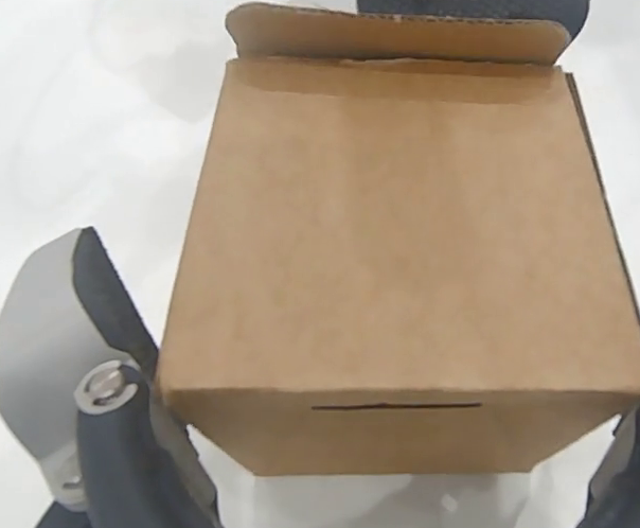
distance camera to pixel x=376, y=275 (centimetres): 9
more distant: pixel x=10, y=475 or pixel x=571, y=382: pixel x=10, y=475
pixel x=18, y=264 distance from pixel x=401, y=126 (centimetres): 16
